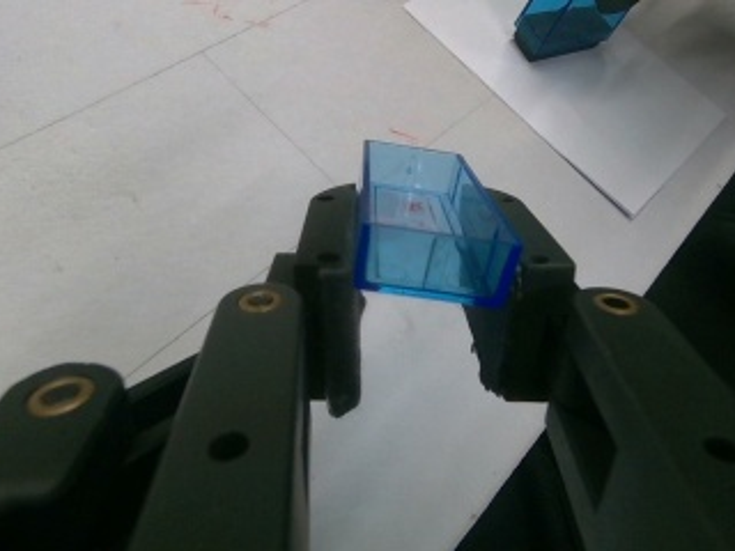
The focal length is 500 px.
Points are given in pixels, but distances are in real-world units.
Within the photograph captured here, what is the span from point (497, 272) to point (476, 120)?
15.6 cm

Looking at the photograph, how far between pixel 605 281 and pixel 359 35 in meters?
0.15

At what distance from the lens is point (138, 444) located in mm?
67

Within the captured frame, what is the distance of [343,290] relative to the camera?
0.08 metres

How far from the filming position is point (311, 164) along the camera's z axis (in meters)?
0.20

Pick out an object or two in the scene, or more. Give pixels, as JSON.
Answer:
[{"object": "clear blue stamp cap", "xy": [423, 226]}]

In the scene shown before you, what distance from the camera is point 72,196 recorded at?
0.566 feet

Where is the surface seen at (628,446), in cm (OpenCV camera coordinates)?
(3.2, 2.1, 5.9)

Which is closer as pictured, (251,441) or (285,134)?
(251,441)

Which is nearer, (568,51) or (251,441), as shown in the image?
(251,441)

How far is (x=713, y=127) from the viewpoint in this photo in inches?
10.10

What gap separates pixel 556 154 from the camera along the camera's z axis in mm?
226

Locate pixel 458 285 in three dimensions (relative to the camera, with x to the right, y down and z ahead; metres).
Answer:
(0.017, 0.002, 0.091)

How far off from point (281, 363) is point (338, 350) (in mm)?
22

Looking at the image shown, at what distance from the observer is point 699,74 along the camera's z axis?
272mm

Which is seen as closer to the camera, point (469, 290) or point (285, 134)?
point (469, 290)

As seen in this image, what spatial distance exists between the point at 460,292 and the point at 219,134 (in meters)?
0.14

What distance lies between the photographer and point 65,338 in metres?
0.15
